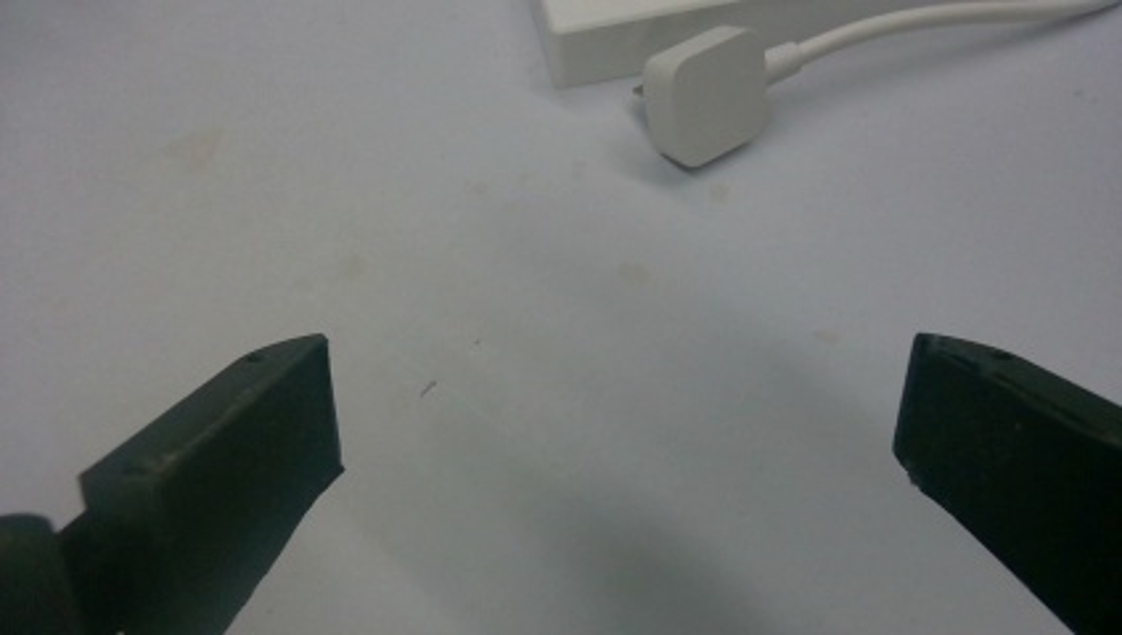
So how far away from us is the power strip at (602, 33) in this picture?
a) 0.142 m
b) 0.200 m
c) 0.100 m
b
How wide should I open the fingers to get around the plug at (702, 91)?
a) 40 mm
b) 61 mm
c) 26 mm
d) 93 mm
a
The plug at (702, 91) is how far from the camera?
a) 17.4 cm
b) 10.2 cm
a
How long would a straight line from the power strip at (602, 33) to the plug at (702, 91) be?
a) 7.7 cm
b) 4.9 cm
b
